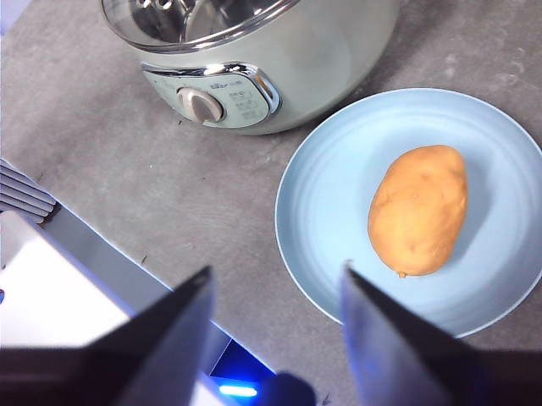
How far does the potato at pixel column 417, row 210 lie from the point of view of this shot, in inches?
approximately 9.6 inches

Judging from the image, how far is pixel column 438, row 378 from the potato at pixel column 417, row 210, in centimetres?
approximately 18.6 centimetres

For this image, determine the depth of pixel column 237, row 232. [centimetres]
approximately 35.9 centimetres

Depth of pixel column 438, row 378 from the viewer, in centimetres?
approximately 7.0 centimetres

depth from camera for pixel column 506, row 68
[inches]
approximately 12.6 inches

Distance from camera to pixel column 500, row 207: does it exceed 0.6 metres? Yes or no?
no

